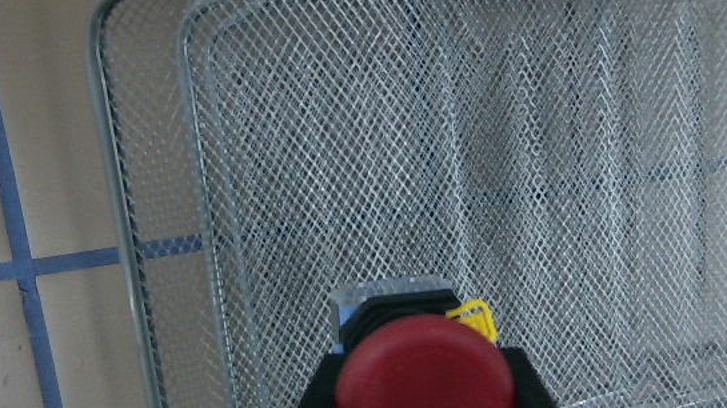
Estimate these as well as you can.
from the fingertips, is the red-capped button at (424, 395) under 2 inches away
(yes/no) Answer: Yes
